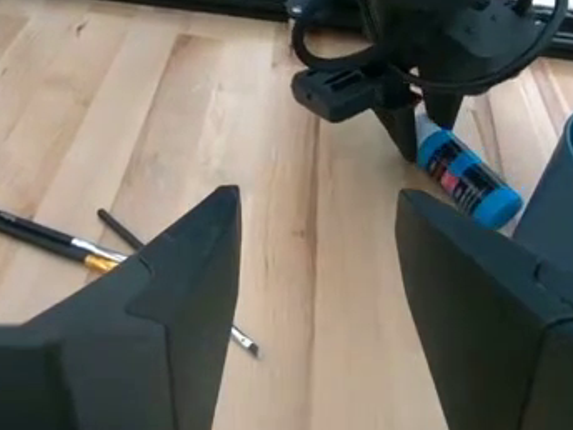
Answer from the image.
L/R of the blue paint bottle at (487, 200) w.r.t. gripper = right
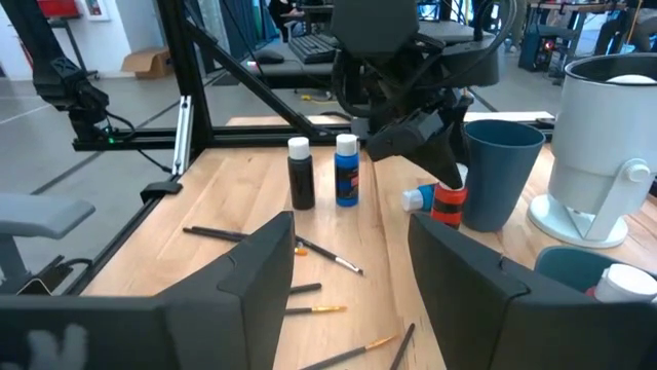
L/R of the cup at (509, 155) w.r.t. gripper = right
